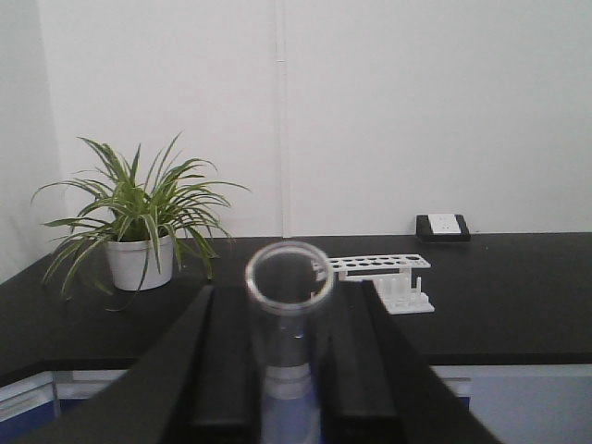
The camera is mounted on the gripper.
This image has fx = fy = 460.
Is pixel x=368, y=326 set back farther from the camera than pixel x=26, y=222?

no

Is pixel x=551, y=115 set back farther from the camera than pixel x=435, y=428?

yes

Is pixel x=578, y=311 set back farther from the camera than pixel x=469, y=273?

no

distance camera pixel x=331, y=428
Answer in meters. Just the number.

0.077

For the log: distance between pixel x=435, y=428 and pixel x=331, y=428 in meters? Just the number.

0.018

